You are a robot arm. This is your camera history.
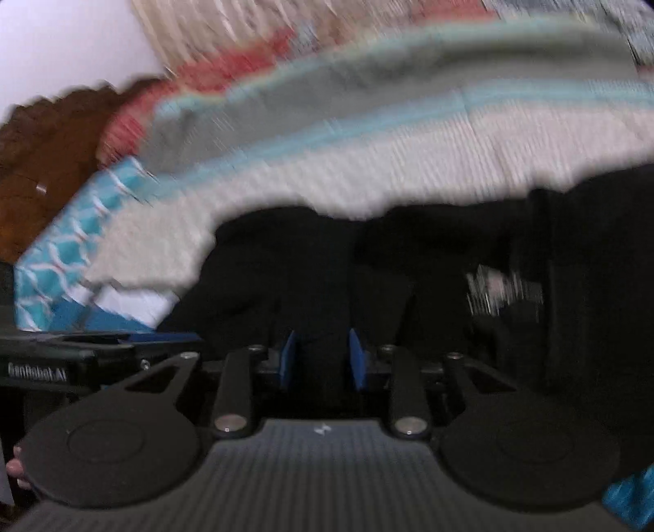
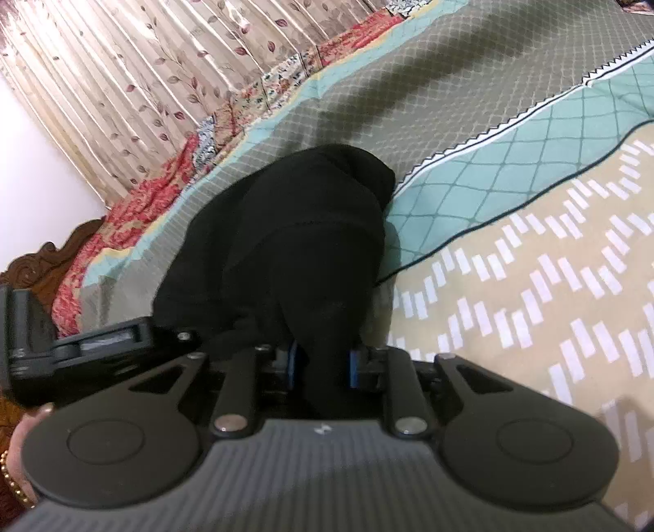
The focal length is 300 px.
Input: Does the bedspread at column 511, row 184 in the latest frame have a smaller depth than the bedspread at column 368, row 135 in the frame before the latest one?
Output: yes
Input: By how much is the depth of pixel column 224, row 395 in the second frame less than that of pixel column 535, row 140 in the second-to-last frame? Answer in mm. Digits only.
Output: 189
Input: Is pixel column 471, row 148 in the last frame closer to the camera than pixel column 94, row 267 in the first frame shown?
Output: yes
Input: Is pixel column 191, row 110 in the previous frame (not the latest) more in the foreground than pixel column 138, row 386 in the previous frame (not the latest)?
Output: no
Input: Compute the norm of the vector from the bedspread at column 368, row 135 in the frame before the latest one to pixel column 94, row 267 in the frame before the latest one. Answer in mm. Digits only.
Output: 662
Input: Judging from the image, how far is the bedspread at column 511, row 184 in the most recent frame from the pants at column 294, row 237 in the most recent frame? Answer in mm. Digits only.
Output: 134
